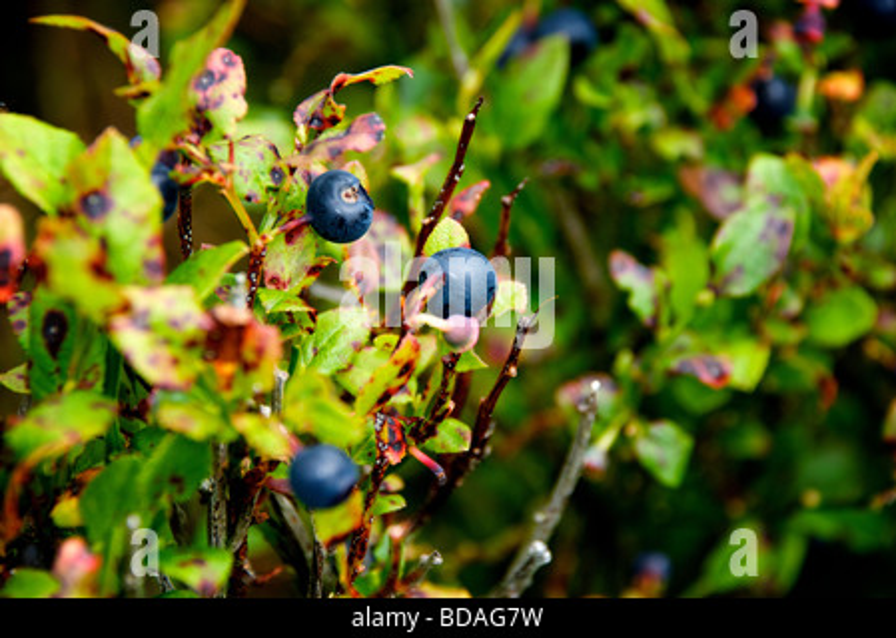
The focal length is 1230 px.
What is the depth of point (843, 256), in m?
0.189
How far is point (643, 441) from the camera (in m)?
0.176
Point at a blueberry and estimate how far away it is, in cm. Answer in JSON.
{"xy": [459, 282], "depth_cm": 12.5}
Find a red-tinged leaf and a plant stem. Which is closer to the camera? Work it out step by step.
Red-tinged leaf: pixel (116, 46), depth ≈ 12.2 cm
Plant stem: pixel (551, 509), depth ≈ 15.8 cm
Depths: 12.2 < 15.8
Closer: red-tinged leaf
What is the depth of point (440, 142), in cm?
20.4
